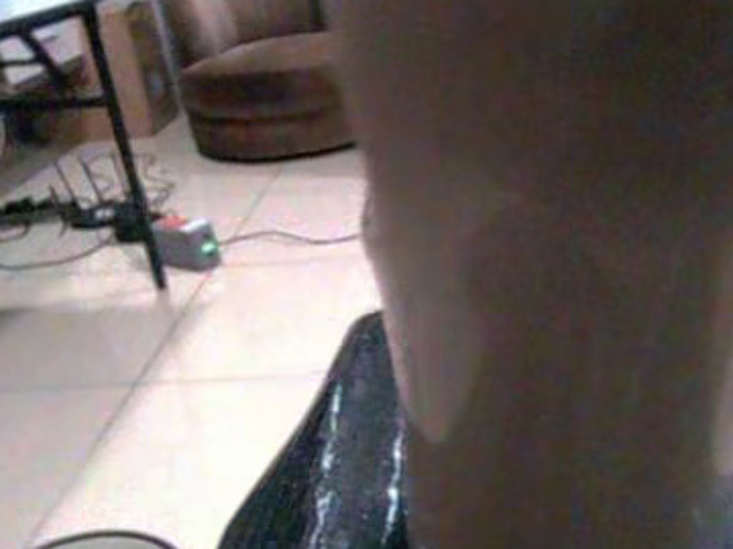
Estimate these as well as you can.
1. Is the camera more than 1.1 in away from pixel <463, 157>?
Yes
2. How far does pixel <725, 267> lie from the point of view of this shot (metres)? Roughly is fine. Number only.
0.05
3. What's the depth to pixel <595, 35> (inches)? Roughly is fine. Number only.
2
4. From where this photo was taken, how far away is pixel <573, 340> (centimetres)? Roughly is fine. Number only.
6
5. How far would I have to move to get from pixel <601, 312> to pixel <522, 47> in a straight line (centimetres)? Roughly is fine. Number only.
2
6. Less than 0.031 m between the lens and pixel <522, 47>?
No
